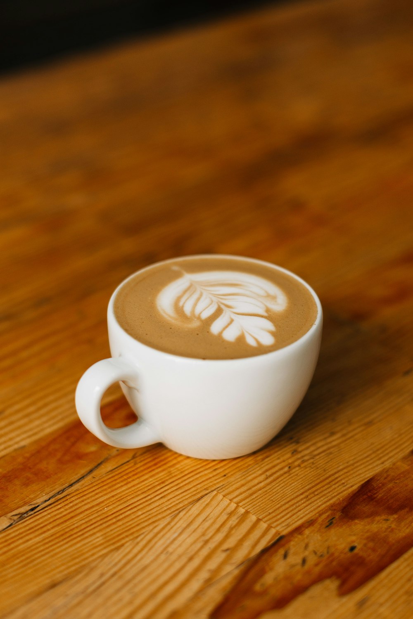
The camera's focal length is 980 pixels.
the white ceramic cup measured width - 9.1 cm
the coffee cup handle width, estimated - 3.0 cm
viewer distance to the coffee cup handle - 43.8 cm
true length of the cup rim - 9.6 cm
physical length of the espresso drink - 9.8 cm
